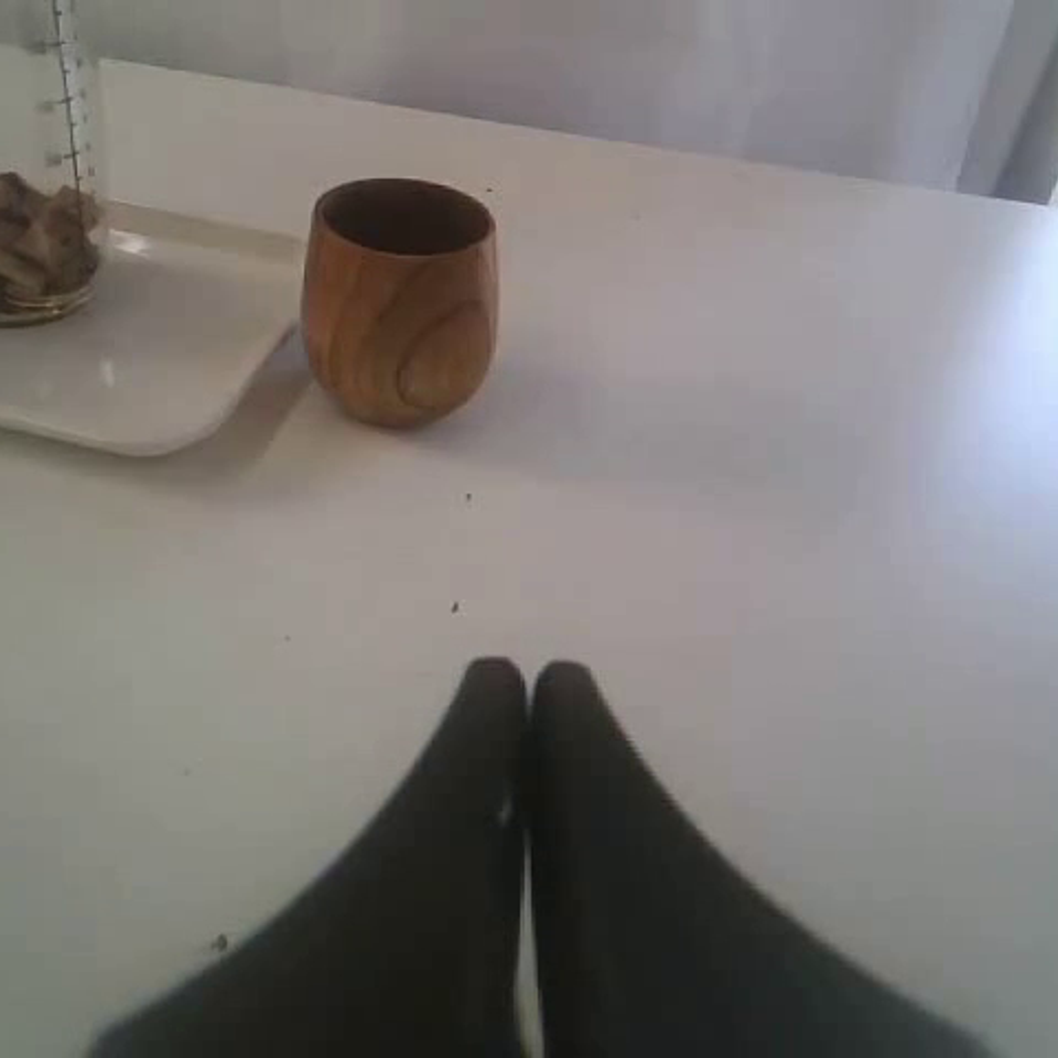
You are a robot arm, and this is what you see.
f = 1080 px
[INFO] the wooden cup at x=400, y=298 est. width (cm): 7.1
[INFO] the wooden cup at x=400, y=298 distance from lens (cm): 37.5
